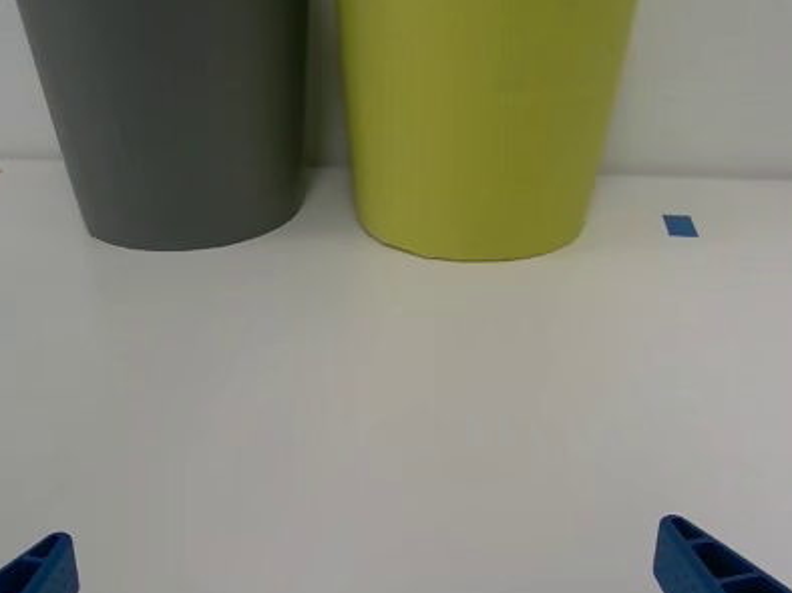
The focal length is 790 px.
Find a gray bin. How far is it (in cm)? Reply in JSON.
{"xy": [167, 33], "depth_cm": 43.9}
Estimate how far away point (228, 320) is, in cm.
43.1
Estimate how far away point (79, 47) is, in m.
0.448
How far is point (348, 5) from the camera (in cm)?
45.3
